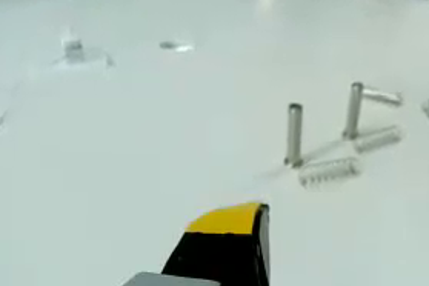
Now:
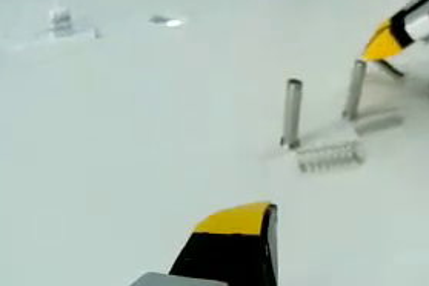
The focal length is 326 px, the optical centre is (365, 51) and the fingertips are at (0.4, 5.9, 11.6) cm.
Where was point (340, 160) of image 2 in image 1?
[338, 173]
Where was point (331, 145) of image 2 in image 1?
[330, 161]
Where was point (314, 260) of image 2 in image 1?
[314, 266]
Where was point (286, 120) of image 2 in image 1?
[289, 142]
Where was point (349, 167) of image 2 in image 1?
[346, 179]
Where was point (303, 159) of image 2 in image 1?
[304, 174]
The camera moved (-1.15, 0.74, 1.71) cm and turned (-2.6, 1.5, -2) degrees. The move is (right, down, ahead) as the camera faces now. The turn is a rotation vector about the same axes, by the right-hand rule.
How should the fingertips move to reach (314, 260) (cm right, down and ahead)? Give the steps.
Same point in image 1: (314, 266)
Lens distortion: too large to triangulate
Estimated depth ≈ 15.7 cm
Right of the camera ≈ -2.9 cm
Down from the camera ≈ 11.9 cm
Offset = (right, down, depth) - fingertips = (-2.9, 11.9, 15.7) - (0.4, 5.9, 11.6) = (-3.3, 6.0, 4.1) cm
Between the fingers? no
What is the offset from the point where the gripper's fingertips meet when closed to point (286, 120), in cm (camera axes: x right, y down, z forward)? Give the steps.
Same point in image 1: (289, 142)
Lens distortion: small
With the camera's turn undone = (289, 142) rotated by (2.6, -1.5, 2) degrees = (278, 124)
Shift in x = 278 - 286 = -8 px, too small to triangulate
Estimated depth ≈ 23.5 cm
Right of the camera ≈ -5.9 cm
Down from the camera ≈ 5.2 cm
Offset = (right, down, depth) - fingertips = (-5.9, 5.2, 23.5) - (0.4, 5.9, 11.6) = (-6.3, -0.7, 11.9) cm
Between the fingers? no
